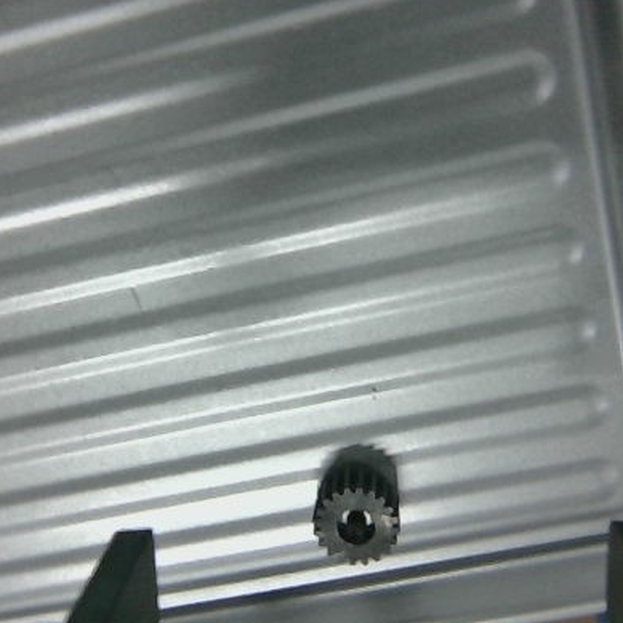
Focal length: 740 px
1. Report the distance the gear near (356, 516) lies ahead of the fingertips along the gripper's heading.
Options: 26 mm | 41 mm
26 mm
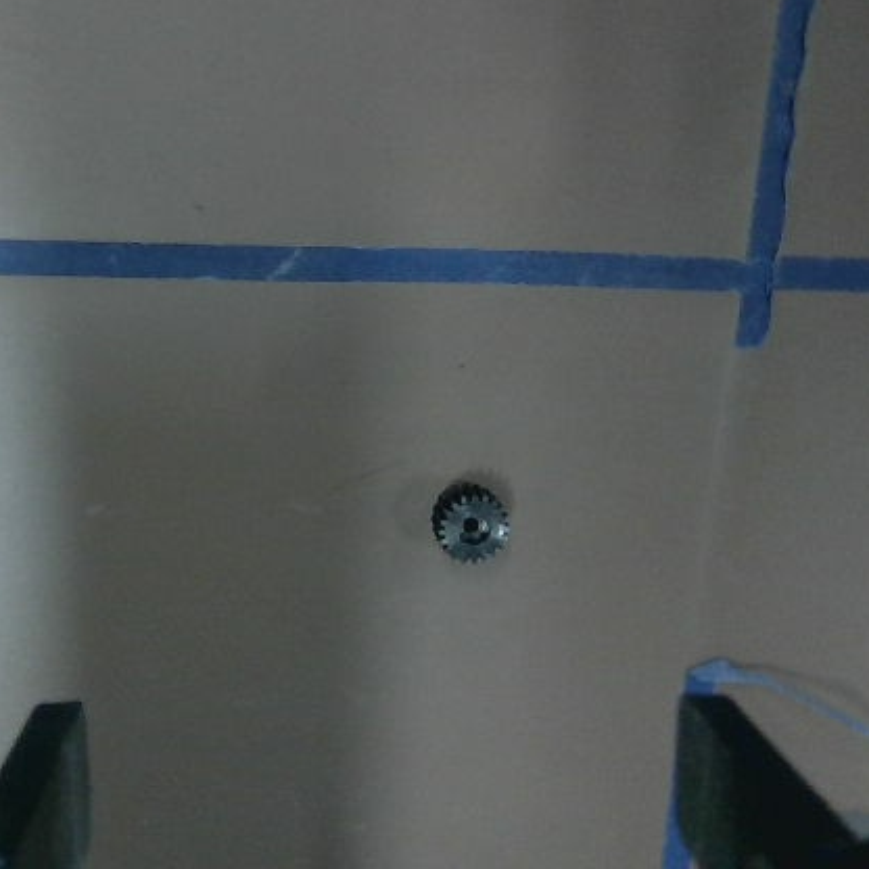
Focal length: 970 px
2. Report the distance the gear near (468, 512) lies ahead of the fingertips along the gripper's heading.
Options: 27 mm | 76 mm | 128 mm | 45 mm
128 mm
